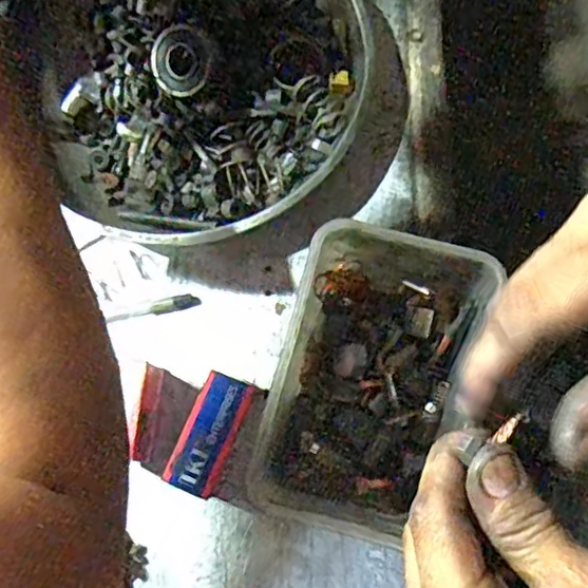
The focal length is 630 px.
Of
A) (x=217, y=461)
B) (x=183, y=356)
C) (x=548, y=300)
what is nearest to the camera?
(x=548, y=300)

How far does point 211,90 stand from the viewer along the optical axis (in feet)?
1.46

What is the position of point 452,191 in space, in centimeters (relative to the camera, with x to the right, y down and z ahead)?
(11.6, -7.5, 45.8)

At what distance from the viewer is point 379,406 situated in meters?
0.40

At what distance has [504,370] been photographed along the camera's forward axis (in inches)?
8.25

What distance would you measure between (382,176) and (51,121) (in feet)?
0.79

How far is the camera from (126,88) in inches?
18.31

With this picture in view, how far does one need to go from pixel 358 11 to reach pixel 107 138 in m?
0.20

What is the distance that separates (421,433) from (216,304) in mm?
166

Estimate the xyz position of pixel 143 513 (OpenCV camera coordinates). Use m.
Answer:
(-0.099, 0.145, 0.413)

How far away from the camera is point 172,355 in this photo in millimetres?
436

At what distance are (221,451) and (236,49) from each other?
0.27 metres

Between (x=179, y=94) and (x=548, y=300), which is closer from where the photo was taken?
(x=548, y=300)

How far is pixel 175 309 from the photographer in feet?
1.46

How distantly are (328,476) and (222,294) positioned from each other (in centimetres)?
14.6

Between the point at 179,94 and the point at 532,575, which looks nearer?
the point at 532,575

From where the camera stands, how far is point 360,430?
0.40 metres

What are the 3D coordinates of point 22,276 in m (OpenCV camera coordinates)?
(-0.101, -0.006, 0.243)

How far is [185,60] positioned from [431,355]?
258 mm

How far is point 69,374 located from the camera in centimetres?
24.4

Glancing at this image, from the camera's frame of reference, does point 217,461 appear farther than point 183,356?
No

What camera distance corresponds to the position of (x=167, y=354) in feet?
1.43

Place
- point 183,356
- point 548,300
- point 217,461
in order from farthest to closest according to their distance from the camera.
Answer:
point 183,356
point 217,461
point 548,300
